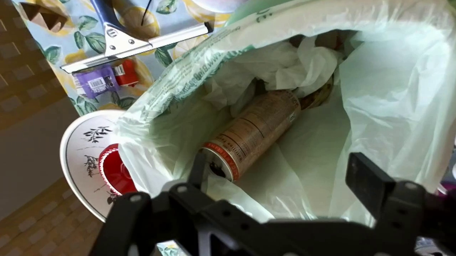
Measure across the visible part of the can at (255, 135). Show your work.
True size ≈ 5.2 cm
Endpoints: (237, 117), (268, 148)
Size in the image = √((268 − 237)² + (148 − 117)²) = 44 px
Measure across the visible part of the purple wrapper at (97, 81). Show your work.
True size ≈ 4.0 cm
Endpoints: (93, 70), (101, 93)
Size in the image = √((101 − 93)² + (93 − 70)²) = 24 px
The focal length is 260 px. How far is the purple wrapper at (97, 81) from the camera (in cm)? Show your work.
Distance from the camera = focal length × true size / size in the image = 260 × 4.0 / 24 = 43.3 cm
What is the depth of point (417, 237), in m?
0.08
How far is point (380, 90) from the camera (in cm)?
22.6
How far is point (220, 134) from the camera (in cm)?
29.4
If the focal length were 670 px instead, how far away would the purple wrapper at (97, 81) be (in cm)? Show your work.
Distance from the camera = focal length × true size / size in the image = 670 × 4.0 / 24 = 111.7 cm
